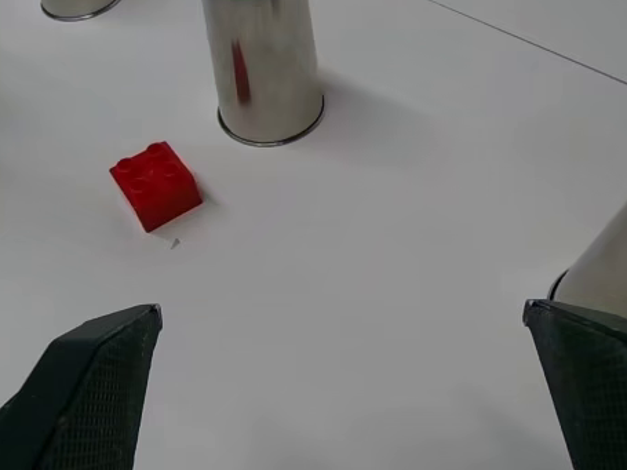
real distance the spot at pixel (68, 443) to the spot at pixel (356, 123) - 24.8 cm.
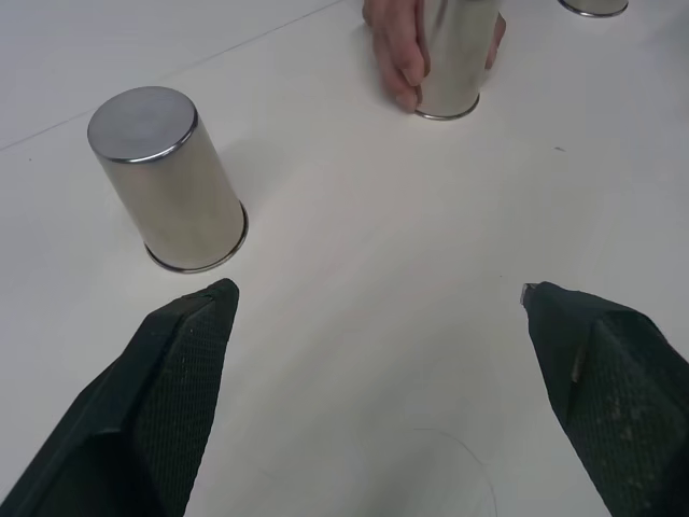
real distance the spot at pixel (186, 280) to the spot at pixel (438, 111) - 19.6 cm.
